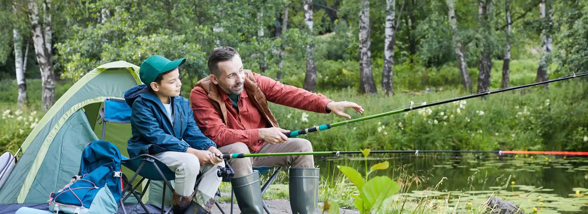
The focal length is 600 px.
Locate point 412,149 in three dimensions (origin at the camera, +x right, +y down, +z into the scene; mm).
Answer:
(1757, 631, 8867)

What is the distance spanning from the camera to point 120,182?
10.0 feet

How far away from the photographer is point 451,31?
14172mm

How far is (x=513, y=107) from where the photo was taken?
10.2 meters

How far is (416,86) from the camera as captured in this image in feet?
62.6

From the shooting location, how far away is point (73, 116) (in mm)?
3752

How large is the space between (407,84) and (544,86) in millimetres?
6080

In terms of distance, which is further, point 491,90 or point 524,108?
point 524,108

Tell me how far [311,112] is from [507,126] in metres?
3.10

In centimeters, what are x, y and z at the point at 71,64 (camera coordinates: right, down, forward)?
(-372, -72, 1003)

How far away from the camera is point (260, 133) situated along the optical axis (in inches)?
118

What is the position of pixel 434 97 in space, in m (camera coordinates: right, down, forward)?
(2.96, -0.21, 12.67)

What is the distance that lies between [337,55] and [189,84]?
6.05 meters

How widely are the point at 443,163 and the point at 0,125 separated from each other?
590 centimetres

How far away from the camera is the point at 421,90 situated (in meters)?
18.8

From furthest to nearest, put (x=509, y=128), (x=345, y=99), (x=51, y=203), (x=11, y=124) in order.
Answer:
(x=345, y=99) → (x=509, y=128) → (x=11, y=124) → (x=51, y=203)

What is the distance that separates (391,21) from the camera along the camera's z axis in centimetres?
1428

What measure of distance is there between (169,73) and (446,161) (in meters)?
5.92

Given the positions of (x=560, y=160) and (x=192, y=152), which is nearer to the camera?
(x=192, y=152)

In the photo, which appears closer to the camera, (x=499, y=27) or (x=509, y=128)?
(x=509, y=128)

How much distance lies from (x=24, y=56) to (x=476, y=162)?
1910 centimetres

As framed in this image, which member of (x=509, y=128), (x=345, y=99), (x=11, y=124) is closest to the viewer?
(x=11, y=124)

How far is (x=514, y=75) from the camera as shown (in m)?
20.1
